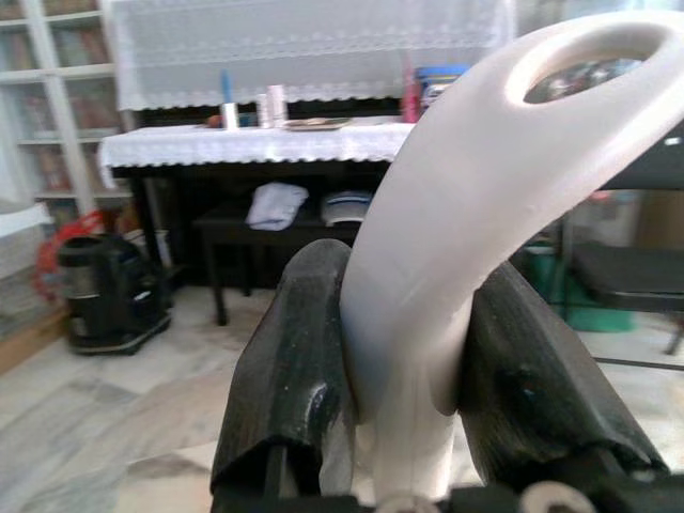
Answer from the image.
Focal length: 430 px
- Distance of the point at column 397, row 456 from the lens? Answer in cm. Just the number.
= 7.8
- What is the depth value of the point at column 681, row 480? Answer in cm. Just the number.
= 6.1
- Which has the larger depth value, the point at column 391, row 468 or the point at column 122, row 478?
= point at column 122, row 478
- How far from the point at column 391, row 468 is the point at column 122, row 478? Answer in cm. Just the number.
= 121.5
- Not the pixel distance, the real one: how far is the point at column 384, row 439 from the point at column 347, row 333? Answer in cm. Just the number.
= 2.2
